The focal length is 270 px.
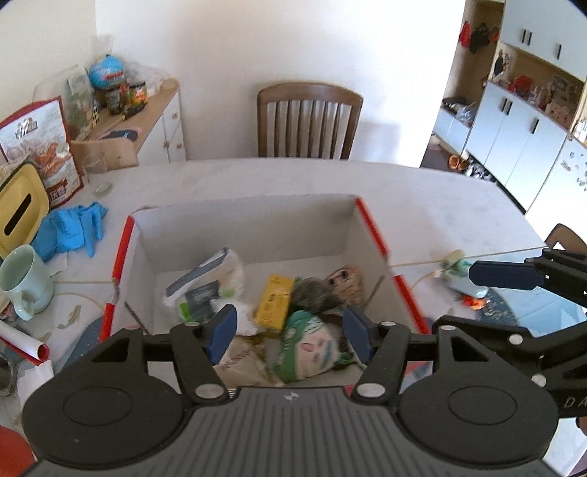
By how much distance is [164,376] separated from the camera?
26.3cm

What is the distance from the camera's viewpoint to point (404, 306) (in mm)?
245

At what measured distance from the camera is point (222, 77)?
0.972m

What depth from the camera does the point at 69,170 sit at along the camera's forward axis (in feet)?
1.394

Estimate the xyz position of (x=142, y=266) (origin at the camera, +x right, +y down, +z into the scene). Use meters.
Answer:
(-0.183, 0.028, 0.303)

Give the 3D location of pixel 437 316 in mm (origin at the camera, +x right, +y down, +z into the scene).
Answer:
(213, 105, 348)

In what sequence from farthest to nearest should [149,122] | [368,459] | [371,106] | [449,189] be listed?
1. [371,106]
2. [149,122]
3. [449,189]
4. [368,459]

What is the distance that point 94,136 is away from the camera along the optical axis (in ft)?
1.988

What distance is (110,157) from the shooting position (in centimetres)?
52.1

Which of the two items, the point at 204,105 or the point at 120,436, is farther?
the point at 204,105

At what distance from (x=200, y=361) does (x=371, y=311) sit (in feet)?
0.901

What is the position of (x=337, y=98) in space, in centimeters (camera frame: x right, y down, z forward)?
(19.7, -61.6, 103.8)

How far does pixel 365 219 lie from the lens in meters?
0.313

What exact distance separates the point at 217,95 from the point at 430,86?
104.9 centimetres

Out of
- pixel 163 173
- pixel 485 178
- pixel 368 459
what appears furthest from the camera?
pixel 485 178

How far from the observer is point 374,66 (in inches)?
40.20

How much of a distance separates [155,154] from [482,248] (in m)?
0.864

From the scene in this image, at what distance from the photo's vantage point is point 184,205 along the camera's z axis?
0.975 feet

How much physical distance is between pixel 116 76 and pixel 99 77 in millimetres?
74

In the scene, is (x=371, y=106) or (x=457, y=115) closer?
(x=371, y=106)

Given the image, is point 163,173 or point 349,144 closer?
point 163,173

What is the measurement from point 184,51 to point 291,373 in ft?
3.822

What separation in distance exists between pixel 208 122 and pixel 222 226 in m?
0.980
